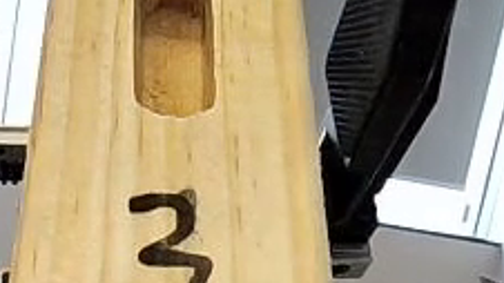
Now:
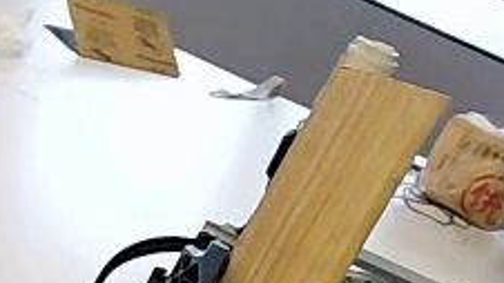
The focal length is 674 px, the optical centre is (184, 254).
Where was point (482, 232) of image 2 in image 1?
out of view
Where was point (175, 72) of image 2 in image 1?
out of view
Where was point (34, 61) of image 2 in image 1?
out of view
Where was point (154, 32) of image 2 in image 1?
out of view
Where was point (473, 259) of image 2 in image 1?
out of view
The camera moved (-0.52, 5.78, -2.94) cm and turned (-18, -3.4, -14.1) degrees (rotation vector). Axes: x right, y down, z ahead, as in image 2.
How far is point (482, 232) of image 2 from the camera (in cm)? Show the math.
Same point in image 1: out of view, so can't triangulate
Depth by eye ≈ 112.7 cm
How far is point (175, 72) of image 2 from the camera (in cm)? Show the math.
Same point in image 1: out of view, so can't triangulate
Depth by eye ≈ 120.8 cm
